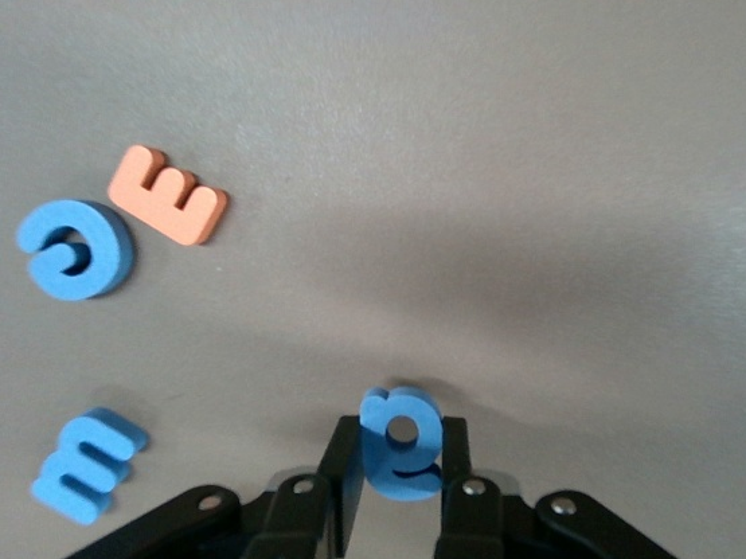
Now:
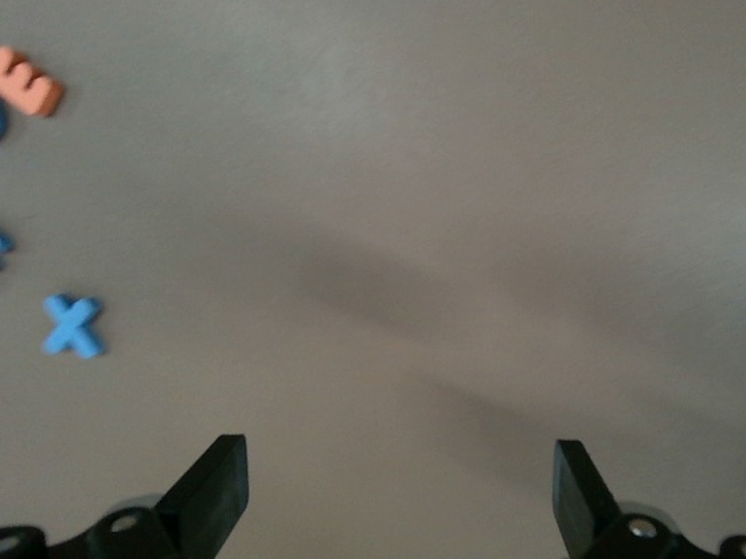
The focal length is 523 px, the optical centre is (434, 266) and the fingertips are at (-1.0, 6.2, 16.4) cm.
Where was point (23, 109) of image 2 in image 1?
[177, 236]
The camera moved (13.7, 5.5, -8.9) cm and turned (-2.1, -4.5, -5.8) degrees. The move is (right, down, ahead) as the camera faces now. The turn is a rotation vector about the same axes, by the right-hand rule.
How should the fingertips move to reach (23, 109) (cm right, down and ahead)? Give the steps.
Same point in image 1: (177, 236)
Lens distortion: small
Without the rotation = (177, 236) rotated by (2.1, 4.5, 5.8) degrees = (230, 195)
Shift in x = 230 - 23 = 207 px
Pixels from centre = 230 - 434 = -204 px
Depth = (focal length · move right - pixels from centre · move ahead) / shift = (523 · 13.7 - (-204) · (-8.9)) / 207 = (7165.1 - 1815.6) / 207 = 5349.5 / 207 = 25.8 cm
Right of the camera ≈ -20.5 cm
Down from the camera ≈ -7.8 cm
Offset = (right, down, depth) - fingertips = (-20.5, -7.8, 25.8) - (-1.0, 6.2, 16.4) = (-19.5, -14.0, 9.4) cm
Between the fingers? no
